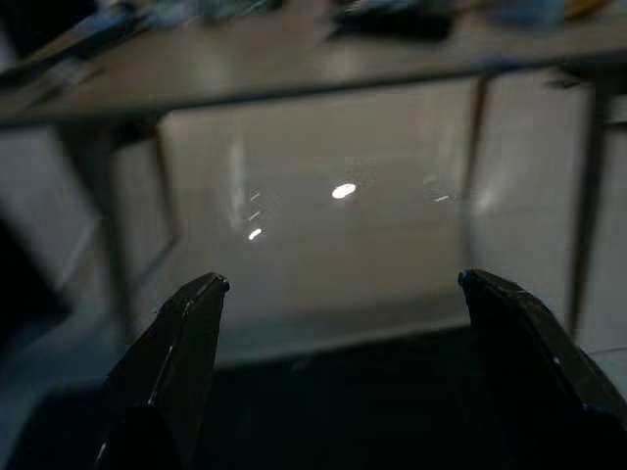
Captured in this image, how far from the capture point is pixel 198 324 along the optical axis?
87mm

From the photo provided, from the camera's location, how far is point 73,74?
593mm

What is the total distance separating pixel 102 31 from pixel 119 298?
1.676 ft

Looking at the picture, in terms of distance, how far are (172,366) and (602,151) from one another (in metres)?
0.896

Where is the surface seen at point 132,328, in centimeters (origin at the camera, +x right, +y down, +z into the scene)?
(-39.0, 20.1, 84.0)

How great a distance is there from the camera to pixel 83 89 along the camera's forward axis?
552mm

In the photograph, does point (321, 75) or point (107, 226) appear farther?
point (107, 226)

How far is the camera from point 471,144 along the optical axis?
129.4 centimetres

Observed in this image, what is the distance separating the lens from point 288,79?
20.05 inches

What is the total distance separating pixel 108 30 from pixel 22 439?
0.889m

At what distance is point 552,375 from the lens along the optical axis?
7.2 cm

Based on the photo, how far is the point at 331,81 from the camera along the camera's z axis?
0.506m

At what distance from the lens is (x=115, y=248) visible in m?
0.745

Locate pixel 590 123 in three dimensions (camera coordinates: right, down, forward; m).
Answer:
(0.505, -0.202, 0.745)

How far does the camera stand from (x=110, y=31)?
772 millimetres

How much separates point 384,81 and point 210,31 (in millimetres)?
491

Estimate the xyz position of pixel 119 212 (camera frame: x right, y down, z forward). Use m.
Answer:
(-0.364, -0.036, 0.731)

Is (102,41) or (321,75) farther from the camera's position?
(102,41)

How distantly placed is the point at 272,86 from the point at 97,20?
0.628m

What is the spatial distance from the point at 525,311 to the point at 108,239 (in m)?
0.777
